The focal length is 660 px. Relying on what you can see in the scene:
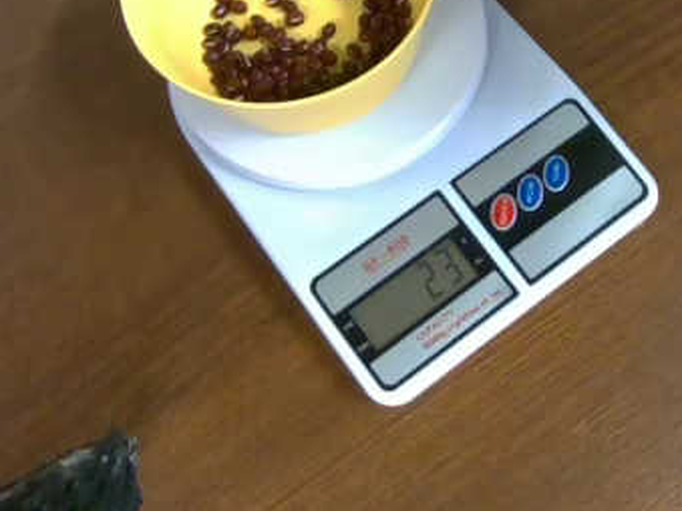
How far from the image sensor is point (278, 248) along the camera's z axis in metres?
0.282

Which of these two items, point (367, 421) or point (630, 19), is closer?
point (367, 421)

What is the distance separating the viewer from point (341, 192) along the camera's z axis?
28.2cm

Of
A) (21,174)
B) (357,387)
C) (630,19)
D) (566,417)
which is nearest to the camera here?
(566,417)

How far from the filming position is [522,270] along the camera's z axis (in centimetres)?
26.6

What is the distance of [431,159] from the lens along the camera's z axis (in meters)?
0.279

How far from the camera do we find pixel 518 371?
0.885 feet

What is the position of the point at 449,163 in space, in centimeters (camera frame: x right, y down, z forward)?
(4.7, -3.9, 27.8)

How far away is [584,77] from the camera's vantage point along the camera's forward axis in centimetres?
30.2

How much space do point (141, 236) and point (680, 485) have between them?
10.25 inches

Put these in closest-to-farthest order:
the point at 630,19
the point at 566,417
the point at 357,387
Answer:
the point at 566,417 < the point at 357,387 < the point at 630,19

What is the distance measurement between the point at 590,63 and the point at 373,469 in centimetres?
21.5

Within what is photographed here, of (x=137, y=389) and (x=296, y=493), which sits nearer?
(x=296, y=493)

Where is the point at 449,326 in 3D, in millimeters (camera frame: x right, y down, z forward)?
(45, 29, 265)

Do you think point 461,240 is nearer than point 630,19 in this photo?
Yes

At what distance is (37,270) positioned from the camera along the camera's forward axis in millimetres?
327

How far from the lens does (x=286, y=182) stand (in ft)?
0.918

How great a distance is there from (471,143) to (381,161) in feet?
0.135

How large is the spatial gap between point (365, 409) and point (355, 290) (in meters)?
0.051

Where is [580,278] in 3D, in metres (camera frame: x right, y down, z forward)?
(0.105, 0.010, 0.276)

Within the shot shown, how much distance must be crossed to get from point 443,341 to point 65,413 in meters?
0.166

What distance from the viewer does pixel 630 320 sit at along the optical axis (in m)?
0.267

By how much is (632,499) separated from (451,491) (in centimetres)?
7.3
